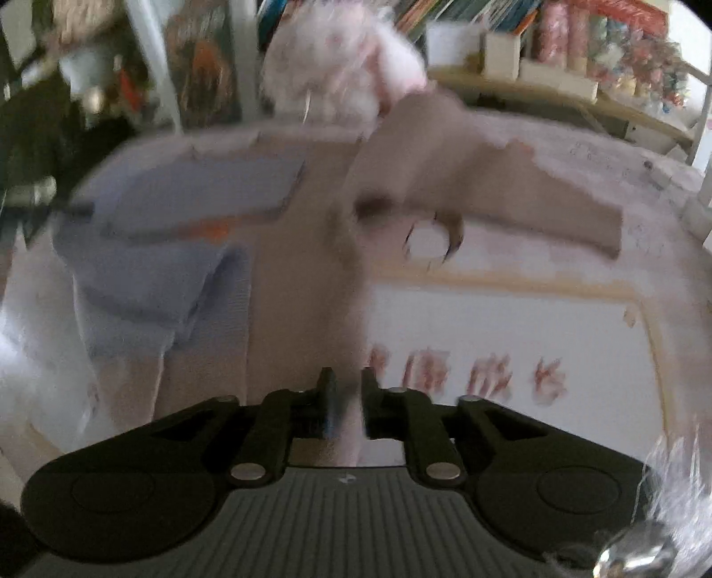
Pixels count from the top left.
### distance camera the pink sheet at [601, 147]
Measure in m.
0.304 meters.

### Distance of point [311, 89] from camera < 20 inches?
Yes.

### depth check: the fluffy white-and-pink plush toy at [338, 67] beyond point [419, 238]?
Yes.

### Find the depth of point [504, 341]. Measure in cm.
18.2 centimeters.

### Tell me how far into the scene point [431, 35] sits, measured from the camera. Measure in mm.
362 millimeters.

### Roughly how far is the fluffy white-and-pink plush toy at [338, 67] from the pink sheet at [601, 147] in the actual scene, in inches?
13.9 inches.

